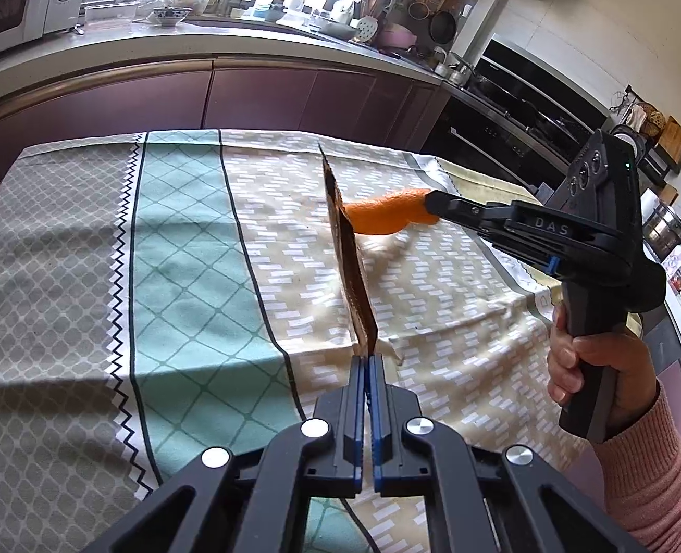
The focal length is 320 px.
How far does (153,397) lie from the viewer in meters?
0.130

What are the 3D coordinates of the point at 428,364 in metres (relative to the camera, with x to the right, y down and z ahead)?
(0.061, 0.061, 0.211)

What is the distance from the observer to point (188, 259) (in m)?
0.199

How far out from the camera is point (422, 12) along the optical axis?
148.7cm

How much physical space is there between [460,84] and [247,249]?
6.485ft

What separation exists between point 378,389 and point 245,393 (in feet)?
0.285

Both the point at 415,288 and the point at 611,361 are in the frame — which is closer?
the point at 611,361

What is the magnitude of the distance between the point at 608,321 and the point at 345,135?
3.600 ft

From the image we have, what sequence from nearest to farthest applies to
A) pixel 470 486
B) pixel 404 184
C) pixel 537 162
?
1. pixel 470 486
2. pixel 404 184
3. pixel 537 162

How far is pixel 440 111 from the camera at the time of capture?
1.490 metres

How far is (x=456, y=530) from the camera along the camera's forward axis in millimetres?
43

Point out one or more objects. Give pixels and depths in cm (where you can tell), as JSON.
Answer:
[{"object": "patterned cloth", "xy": [178, 259], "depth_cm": 19.6}, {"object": "brown snack wrapper", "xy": [347, 254]}]

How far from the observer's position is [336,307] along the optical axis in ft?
0.696

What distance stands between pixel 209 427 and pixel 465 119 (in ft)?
5.815

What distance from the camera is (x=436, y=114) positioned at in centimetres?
150.3

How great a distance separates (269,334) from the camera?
18.6 centimetres

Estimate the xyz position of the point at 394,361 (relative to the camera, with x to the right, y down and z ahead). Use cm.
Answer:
(3.5, 5.5, 20.3)
